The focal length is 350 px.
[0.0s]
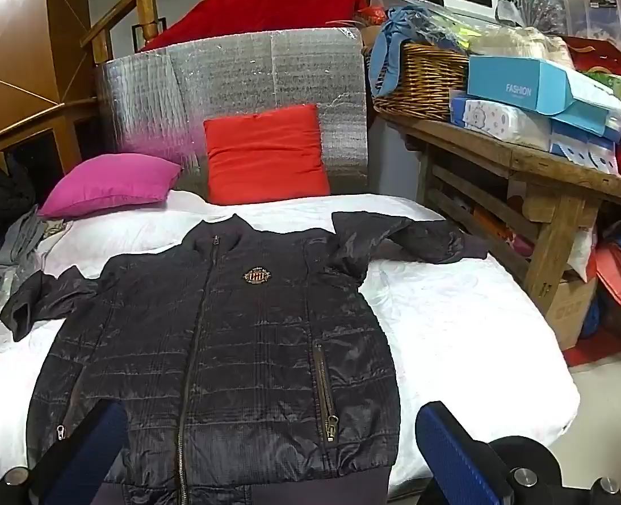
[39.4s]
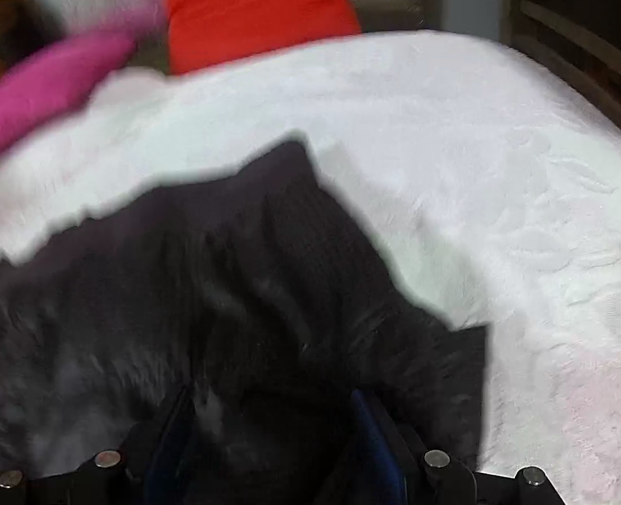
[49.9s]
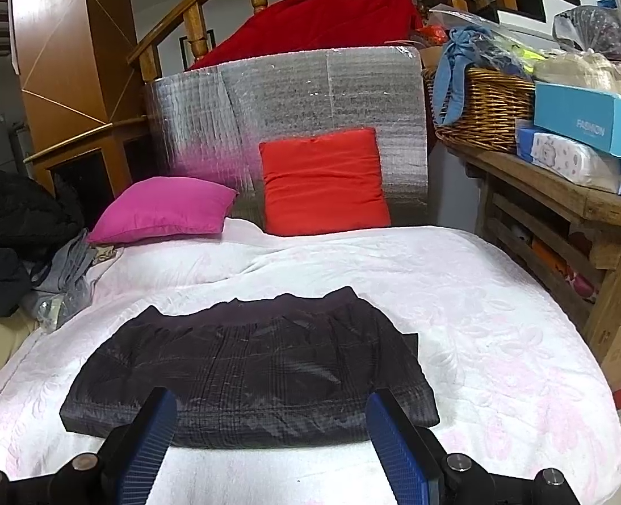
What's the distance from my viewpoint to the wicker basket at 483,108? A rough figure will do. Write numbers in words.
Seven hundred sixty-six millimetres.

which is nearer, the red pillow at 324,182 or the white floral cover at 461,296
The white floral cover.

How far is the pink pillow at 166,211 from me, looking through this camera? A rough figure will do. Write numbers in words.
Eight hundred sixty-five millimetres.

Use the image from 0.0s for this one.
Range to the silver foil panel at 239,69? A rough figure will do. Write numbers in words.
One thousand one hundred thirty-five millimetres.

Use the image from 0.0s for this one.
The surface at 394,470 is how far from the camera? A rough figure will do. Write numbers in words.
Three hundred twenty-three millimetres.

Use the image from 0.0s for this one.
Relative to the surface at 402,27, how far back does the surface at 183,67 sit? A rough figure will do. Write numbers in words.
Three hundred seventeen millimetres.

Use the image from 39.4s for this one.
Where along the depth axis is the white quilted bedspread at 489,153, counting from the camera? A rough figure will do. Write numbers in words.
Two hundred fifty-five millimetres.

